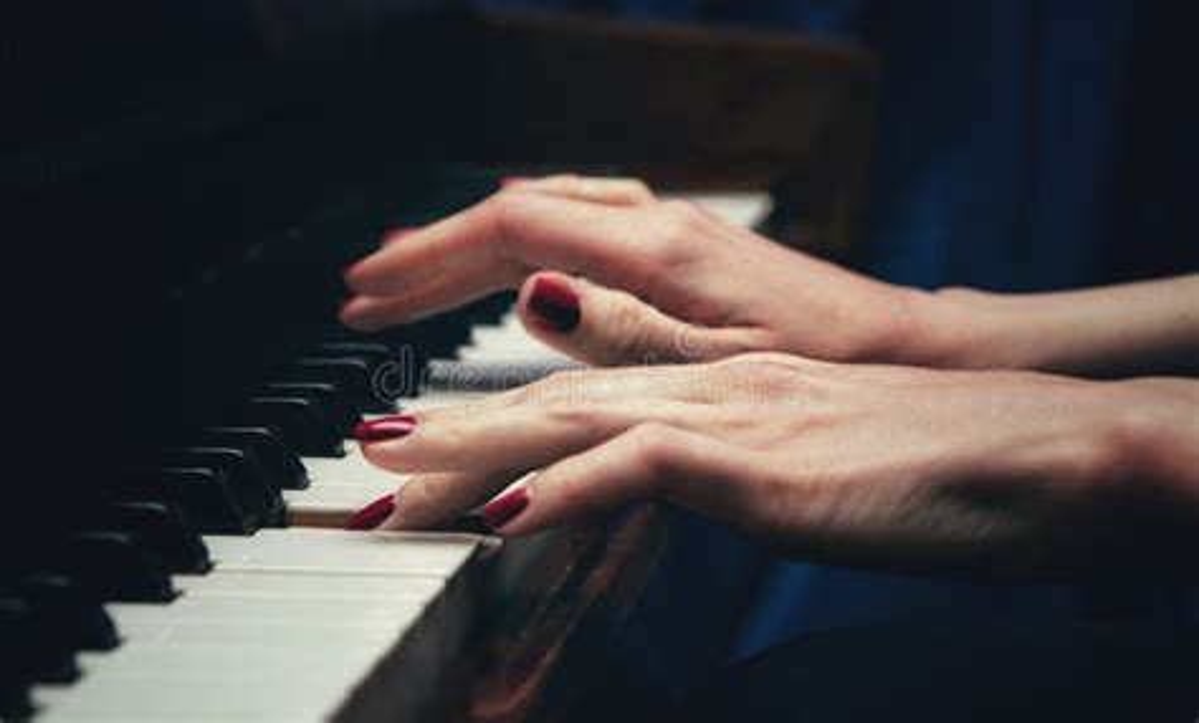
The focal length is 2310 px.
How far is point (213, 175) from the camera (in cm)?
56.7
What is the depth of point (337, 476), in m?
0.45
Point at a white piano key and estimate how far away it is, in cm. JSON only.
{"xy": [345, 552], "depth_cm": 41.4}
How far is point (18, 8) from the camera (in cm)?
55.4
